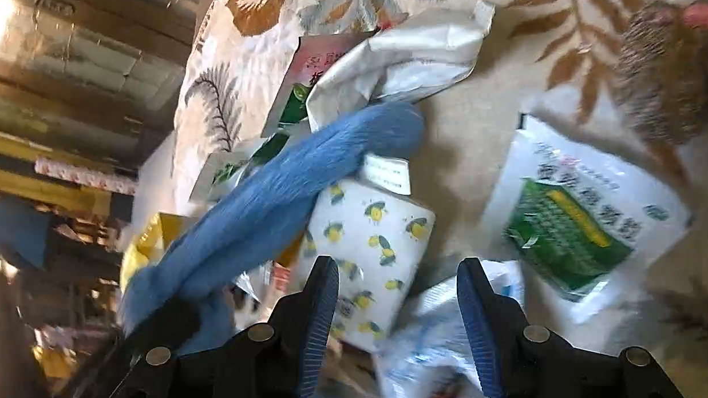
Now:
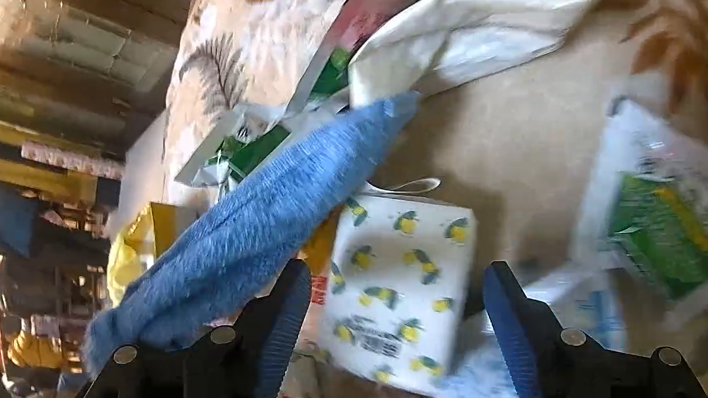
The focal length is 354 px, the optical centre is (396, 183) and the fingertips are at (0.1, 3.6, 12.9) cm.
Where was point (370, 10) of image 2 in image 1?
[321, 52]
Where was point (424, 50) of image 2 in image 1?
[364, 86]
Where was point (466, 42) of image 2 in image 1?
[398, 75]
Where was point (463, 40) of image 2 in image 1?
[396, 74]
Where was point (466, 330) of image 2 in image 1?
[406, 308]
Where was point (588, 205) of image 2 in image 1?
[493, 207]
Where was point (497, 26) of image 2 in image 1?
[420, 60]
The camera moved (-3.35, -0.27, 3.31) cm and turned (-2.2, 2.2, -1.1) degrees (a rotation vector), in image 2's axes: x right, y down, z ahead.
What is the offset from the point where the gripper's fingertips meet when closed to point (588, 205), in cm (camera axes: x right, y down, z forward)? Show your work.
Same point in image 1: (493, 207)
Lens distortion: too large to triangulate
Depth by eye ≈ 11.6 cm
Right of the camera ≈ 7.0 cm
Down from the camera ≈ 0.8 cm
From the fingertips = (right, down, depth) - fingertips = (7.0, 0.8, 11.6) - (0.1, 3.6, 12.9) = (6.9, -2.8, -1.3) cm
Between the fingers? no
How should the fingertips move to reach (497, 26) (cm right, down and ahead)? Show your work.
Same point in image 1: (420, 60)
Lens distortion: too large to triangulate
Depth by eye ≈ 12.1 cm
Right of the camera ≈ 3.8 cm
Down from the camera ≈ -6.0 cm
From the fingertips = (right, down, depth) - fingertips = (3.8, -6.0, 12.1) - (0.1, 3.6, 12.9) = (3.7, -9.6, -0.8) cm
Between the fingers? no
